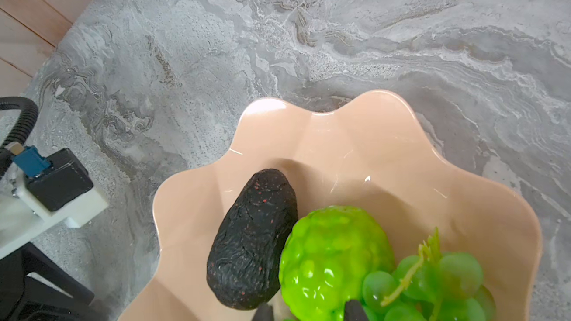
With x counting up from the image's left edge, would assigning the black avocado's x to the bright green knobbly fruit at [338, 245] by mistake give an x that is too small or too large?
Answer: too small
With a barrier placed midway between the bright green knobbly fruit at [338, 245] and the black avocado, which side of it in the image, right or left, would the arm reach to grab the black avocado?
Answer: left
